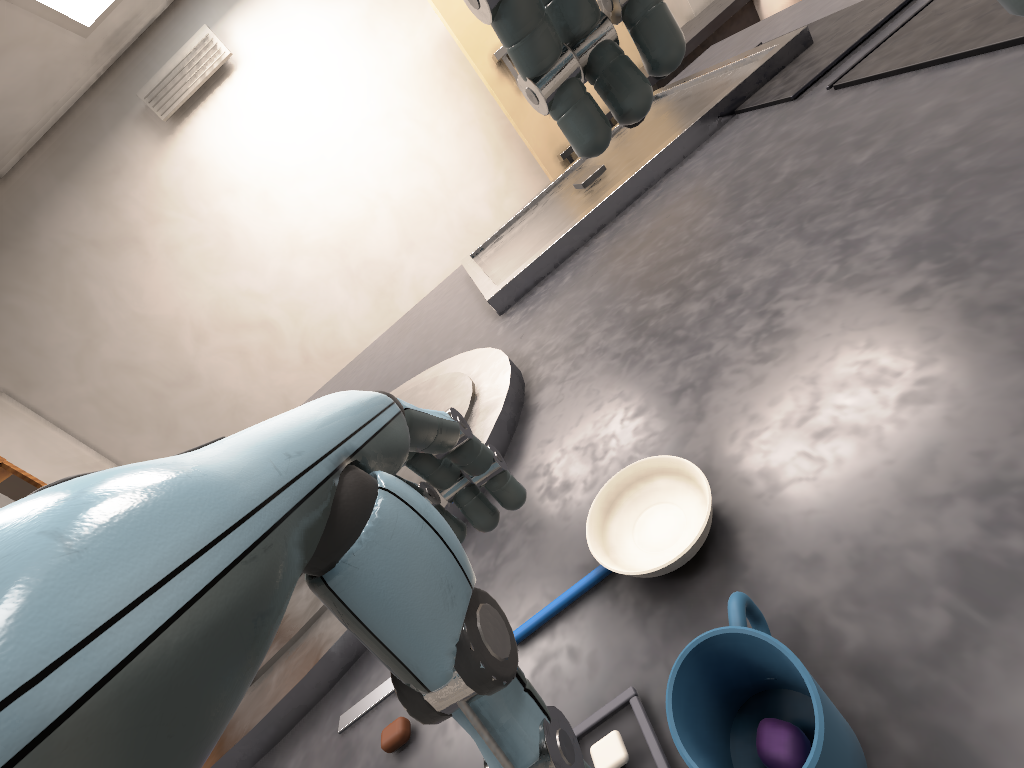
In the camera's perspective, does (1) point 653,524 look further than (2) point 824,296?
No

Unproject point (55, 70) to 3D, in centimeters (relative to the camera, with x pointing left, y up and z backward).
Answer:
(250.4, 171.9, -257.0)

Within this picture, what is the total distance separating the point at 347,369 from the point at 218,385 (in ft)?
6.52

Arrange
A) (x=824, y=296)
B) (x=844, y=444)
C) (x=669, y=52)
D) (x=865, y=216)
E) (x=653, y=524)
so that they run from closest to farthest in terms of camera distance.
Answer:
(x=669, y=52) → (x=844, y=444) → (x=653, y=524) → (x=824, y=296) → (x=865, y=216)

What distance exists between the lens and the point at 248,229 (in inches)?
130.84

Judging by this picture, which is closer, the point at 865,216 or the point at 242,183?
the point at 865,216

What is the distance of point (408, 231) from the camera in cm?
353.0

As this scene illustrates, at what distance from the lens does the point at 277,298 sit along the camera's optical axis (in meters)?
3.53

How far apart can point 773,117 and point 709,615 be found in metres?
1.15

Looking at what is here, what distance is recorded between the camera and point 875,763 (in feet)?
0.90

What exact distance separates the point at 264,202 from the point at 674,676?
3794mm

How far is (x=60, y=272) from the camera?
10.510 feet

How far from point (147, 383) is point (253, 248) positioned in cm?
135.3

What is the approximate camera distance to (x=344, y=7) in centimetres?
296.9

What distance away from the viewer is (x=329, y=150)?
10.630 feet

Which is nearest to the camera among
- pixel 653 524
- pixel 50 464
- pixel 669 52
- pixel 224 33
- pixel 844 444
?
pixel 669 52

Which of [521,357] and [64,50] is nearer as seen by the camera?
[521,357]

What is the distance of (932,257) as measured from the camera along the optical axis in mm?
508

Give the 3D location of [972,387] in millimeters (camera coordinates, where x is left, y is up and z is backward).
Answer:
(-381, -3, -387)

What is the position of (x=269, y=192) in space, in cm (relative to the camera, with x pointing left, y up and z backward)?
(168.9, 133.4, -326.4)

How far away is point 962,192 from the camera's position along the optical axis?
1.793 feet

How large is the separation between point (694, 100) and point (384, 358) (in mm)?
1457

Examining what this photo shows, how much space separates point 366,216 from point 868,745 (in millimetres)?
3700
